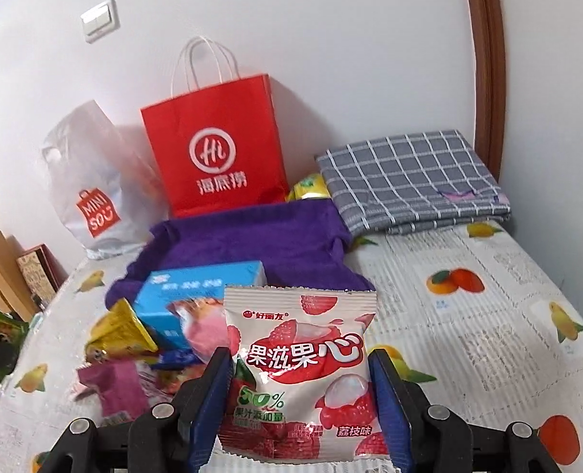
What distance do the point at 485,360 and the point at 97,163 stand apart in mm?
656

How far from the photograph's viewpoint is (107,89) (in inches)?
20.21

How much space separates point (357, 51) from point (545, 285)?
0.532 m

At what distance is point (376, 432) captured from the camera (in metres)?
0.082

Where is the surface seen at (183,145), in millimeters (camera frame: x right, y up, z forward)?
(-194, 170, 495)

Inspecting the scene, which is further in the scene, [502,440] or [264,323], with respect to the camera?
[264,323]

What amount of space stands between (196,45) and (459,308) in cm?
64.2

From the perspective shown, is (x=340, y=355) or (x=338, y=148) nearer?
(x=340, y=355)

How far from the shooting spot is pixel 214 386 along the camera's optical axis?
0.084m

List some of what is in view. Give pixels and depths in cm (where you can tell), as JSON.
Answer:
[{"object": "purple towel", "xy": [257, 240], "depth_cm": 50.2}, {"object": "fruit-print tablecloth", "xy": [487, 336], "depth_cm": 25.4}, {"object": "yellow packet", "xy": [122, 331], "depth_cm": 27.2}, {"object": "purple-pink packet", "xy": [113, 384], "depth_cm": 21.1}, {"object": "blue box", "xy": [198, 291]}, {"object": "folded grey checked cloth", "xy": [416, 177], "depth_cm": 52.8}]

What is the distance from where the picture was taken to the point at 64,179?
0.455 meters

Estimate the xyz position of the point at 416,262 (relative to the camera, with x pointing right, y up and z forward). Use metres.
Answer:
(0.174, -0.032, 0.387)

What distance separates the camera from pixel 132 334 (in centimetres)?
27.8

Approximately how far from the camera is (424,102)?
556 millimetres

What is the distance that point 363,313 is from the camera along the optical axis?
12.2cm

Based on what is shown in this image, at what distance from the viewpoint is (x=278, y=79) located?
539 mm

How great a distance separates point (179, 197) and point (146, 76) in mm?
287

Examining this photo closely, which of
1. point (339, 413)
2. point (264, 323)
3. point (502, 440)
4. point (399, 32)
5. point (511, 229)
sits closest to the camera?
point (502, 440)
